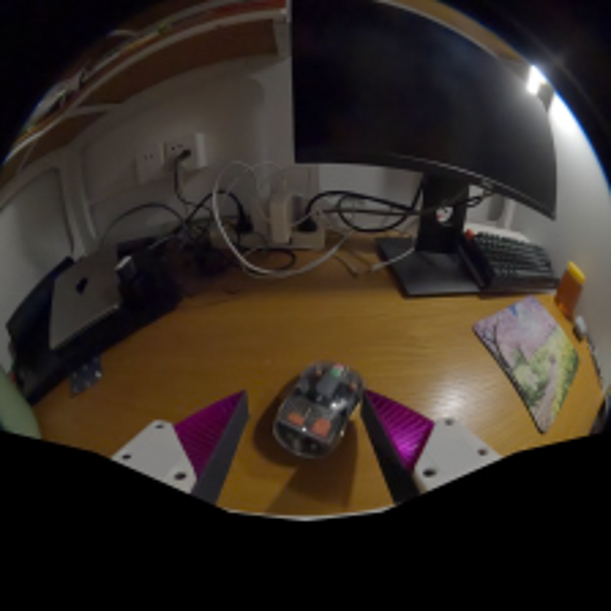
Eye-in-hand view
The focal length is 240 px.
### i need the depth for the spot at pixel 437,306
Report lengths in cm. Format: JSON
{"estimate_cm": 32}

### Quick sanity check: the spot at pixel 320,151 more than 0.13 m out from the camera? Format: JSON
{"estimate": true}

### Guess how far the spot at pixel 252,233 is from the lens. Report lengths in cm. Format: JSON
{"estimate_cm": 43}

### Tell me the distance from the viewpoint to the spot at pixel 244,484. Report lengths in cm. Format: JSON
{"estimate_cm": 15}

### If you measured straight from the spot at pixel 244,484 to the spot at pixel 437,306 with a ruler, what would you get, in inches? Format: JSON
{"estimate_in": 13}

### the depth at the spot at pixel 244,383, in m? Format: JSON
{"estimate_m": 0.23}

